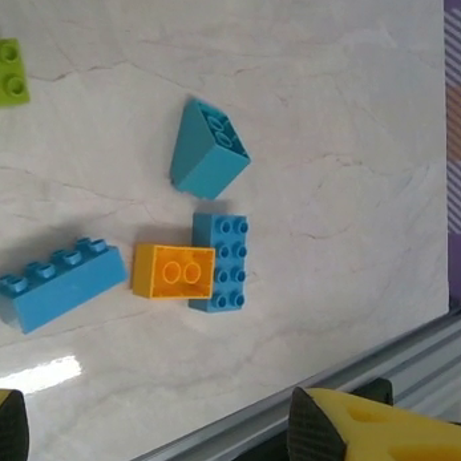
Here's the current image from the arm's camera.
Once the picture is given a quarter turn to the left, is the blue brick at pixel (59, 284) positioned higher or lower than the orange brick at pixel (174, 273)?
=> lower
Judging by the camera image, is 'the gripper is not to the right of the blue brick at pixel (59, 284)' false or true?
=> false
